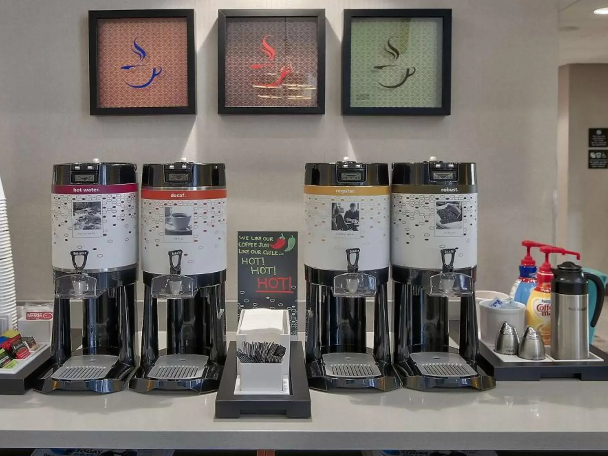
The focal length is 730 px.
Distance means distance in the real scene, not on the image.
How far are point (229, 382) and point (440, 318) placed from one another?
62 cm

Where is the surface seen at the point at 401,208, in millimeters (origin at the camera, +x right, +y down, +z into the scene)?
(251, -50, 1903)

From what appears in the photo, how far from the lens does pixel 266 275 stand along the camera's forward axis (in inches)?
81.2

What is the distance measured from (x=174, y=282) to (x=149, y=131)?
0.86 metres

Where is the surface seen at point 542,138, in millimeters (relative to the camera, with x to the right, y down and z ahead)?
(814, -305, 2549)

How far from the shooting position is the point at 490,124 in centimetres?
254

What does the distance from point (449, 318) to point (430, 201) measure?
0.70 metres

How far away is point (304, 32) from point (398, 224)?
901 mm

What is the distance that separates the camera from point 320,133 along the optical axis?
8.28 ft

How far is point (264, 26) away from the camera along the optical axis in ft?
8.13

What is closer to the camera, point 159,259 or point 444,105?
point 159,259

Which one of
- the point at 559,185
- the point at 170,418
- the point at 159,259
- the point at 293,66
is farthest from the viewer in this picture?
the point at 559,185

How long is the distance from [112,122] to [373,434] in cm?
152

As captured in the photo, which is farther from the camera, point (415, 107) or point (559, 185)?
point (559, 185)

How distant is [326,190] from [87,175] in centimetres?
61

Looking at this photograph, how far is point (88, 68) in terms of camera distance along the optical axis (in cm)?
250

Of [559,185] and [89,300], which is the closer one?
[89,300]

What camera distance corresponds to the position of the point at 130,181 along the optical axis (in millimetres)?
1908

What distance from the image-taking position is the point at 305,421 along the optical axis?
1550 millimetres

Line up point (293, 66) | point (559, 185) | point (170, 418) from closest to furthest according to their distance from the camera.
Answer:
point (170, 418) → point (293, 66) → point (559, 185)

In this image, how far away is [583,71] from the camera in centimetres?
807

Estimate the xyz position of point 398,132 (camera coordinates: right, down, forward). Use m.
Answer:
(0.32, -0.33, 2.54)

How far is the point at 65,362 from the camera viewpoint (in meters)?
1.83
